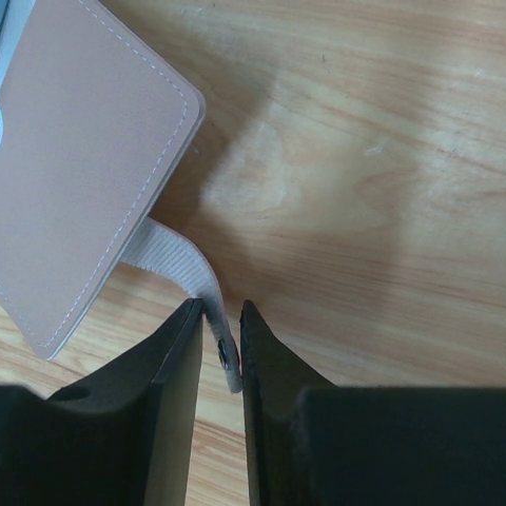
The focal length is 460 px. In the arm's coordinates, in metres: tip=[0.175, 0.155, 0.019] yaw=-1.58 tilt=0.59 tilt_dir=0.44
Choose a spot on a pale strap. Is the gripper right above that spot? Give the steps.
Pale strap: pixel (160, 252)
Where the gripper would land: (218, 310)
Error right in the picture ≈ -0.019 m
Error up in the picture ≈ 0.018 m
Picture right, in the arm's axes = (cos(yaw), sin(yaw)) = (cos(-1.58), sin(-1.58)) = (-0.009, -1.000)
Picture up, in the arm's axes = (-sin(yaw), cos(yaw)) = (1.000, -0.009)
Move = error right × picture right + error up × picture up = -0.019 × (-0.009, -1.000) + 0.018 × (1.000, -0.009) = (0.018, 0.019) m
Goal = tip + move = (0.175, 0.155) + (0.018, 0.019) = (0.193, 0.174) m
Length of the move = √(0.018² + 0.019²) = 0.026 m
Lined up (within 0.02 m)? 0.026 ≥ 0.02, so no
